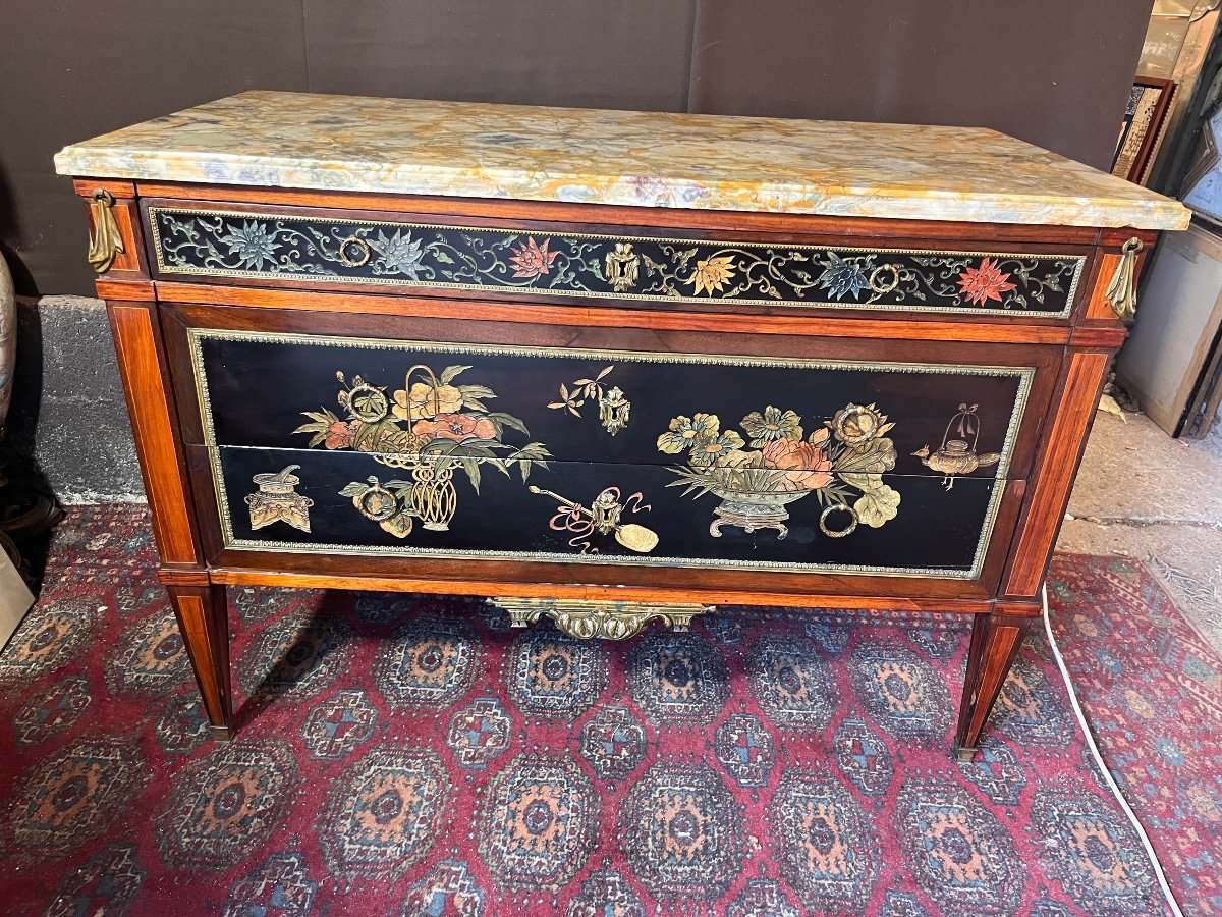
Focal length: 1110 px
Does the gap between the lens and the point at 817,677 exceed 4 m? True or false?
false
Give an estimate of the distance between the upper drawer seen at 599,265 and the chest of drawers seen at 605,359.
0.12 m
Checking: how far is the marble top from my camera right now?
1.32 m
